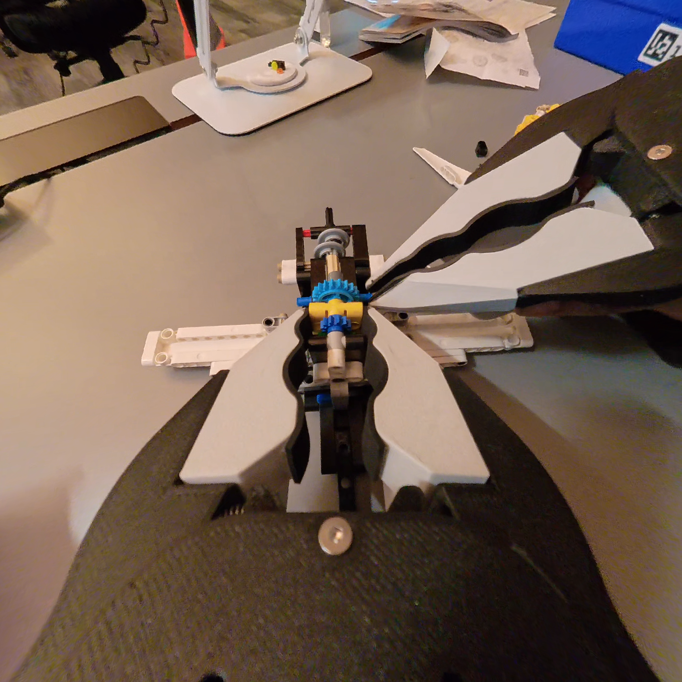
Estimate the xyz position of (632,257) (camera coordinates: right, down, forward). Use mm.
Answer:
(98, -28, 96)

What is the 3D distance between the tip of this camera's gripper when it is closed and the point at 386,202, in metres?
0.159

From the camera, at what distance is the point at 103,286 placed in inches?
8.70

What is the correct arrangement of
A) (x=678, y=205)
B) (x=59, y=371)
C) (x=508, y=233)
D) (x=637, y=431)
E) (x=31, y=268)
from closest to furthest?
(x=678, y=205) → (x=508, y=233) → (x=637, y=431) → (x=59, y=371) → (x=31, y=268)

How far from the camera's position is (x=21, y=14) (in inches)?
46.76

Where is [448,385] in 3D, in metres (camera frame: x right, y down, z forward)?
(0.033, 0.014, 0.089)

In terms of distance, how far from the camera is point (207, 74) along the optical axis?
34.5 cm

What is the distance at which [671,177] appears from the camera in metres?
0.095

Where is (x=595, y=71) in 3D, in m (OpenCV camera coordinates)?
(0.322, -0.342, 0.363)

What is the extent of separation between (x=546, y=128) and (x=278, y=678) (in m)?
0.185

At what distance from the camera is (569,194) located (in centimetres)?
11.6

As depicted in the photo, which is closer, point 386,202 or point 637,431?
point 637,431

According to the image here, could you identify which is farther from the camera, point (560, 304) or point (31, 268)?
point (31, 268)

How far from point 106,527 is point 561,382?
0.217 m

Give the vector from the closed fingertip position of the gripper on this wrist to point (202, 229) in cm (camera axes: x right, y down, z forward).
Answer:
(-12.0, -8.2, 9.6)

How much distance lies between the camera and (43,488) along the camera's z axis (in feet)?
0.509

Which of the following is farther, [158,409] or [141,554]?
[158,409]

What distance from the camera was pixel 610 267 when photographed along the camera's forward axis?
0.322 feet

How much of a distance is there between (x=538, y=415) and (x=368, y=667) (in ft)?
0.560

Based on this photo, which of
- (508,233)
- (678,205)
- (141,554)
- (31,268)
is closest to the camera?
(141,554)

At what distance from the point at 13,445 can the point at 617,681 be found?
261 millimetres

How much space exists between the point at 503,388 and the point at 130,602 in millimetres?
186

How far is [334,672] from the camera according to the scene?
37 millimetres

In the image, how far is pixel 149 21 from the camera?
249.7cm

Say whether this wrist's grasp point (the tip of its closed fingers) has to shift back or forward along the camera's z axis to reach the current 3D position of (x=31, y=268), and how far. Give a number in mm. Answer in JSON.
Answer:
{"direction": "forward", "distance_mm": 79}

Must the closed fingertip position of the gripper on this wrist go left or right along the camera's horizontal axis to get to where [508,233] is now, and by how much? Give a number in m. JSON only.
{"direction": "right", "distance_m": 0.081}

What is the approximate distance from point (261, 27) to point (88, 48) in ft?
5.711
